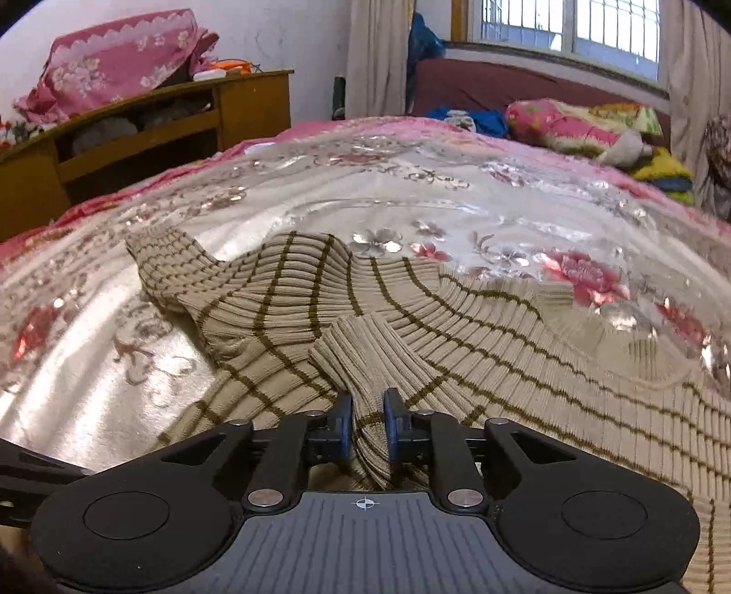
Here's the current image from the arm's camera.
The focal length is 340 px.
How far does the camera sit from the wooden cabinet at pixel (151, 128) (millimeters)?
844 mm
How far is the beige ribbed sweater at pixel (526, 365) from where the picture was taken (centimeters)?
18.6 cm
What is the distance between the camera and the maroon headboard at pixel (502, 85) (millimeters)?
1498 mm
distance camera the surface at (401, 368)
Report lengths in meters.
0.175 m
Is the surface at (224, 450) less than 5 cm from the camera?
No
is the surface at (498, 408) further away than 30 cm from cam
No
